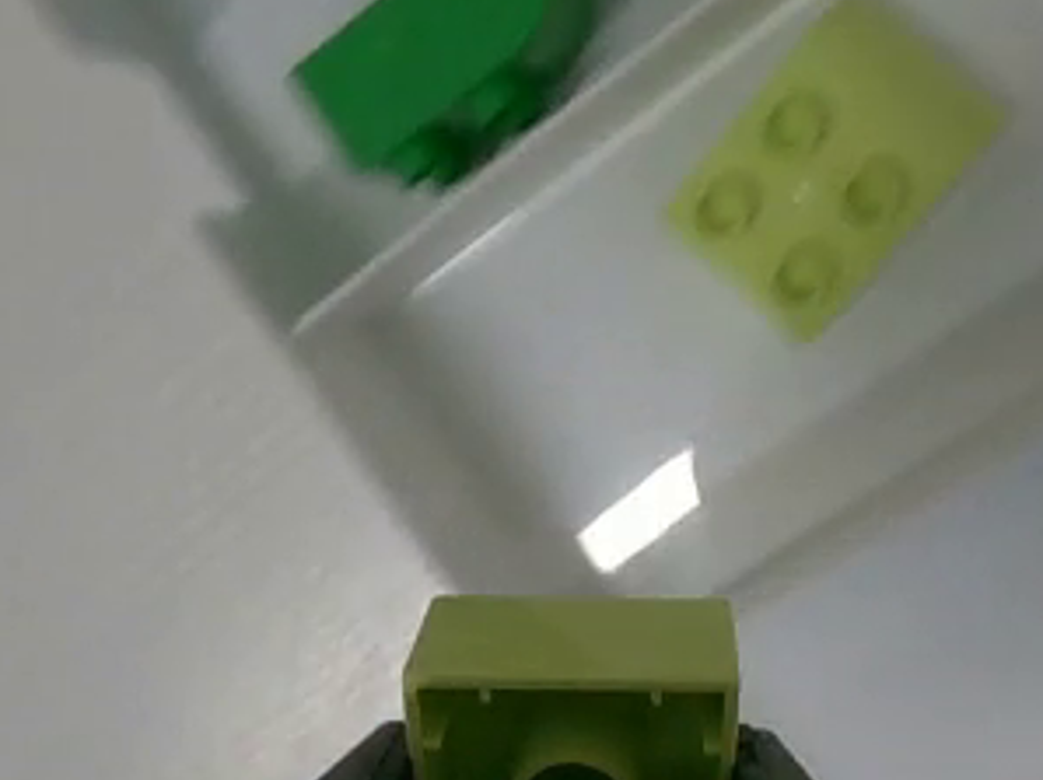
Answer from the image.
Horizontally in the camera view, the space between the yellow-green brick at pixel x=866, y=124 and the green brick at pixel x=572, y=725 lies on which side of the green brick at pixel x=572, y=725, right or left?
right
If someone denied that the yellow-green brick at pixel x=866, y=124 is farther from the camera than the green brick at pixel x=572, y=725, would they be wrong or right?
wrong
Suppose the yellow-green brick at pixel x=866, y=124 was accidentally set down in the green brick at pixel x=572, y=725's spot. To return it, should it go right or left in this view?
right
